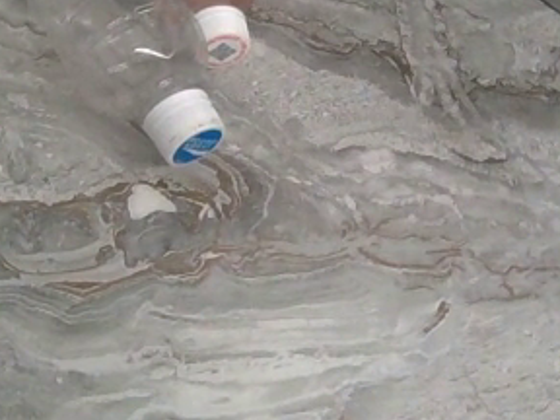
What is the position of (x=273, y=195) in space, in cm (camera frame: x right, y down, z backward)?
(-0.3, -0.8, -37.6)

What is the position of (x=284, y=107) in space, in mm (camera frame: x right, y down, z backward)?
(3, -55, -411)

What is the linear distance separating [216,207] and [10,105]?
0.10 m

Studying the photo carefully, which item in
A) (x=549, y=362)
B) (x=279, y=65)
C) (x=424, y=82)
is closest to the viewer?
(x=549, y=362)

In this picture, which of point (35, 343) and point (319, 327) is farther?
point (319, 327)

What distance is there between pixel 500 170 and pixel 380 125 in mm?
80

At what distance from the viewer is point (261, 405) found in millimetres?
316

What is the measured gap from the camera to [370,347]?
1.147 feet

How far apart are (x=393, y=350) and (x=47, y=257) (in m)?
0.16

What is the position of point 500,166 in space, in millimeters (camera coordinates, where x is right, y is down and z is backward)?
(132, -26, -450)

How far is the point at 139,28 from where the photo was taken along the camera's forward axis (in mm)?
322

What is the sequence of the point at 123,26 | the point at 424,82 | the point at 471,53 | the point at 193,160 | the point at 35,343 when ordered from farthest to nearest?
the point at 471,53 → the point at 424,82 → the point at 193,160 → the point at 123,26 → the point at 35,343

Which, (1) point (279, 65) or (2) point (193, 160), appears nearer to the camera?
(2) point (193, 160)

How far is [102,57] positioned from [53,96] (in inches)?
1.96

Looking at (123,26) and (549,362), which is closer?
(123,26)

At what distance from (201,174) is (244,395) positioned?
108mm

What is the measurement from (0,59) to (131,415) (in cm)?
17.8

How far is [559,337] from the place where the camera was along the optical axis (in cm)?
39.4

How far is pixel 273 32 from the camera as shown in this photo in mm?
440

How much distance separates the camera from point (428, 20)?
1.653 ft

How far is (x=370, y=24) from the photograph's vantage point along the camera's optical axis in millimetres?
477

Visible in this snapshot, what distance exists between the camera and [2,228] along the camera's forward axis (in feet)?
1.04

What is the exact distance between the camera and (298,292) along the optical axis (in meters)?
0.35
